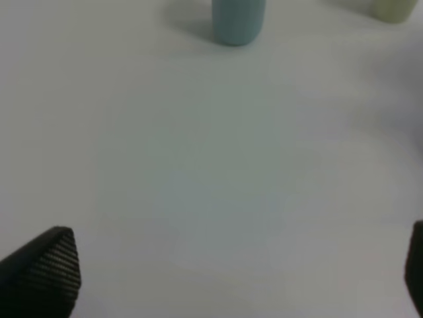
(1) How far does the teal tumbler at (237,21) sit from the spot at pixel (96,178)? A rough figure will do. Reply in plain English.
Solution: Roughly 228 millimetres in a straight line.
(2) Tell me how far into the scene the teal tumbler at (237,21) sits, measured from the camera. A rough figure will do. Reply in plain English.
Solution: It's 442 millimetres away.
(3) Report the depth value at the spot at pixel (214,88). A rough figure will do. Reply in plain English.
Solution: Around 438 millimetres.
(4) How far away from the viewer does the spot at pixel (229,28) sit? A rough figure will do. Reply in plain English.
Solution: 453 millimetres or so.
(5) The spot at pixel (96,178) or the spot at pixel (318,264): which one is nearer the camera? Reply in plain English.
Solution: The spot at pixel (318,264) is in front.
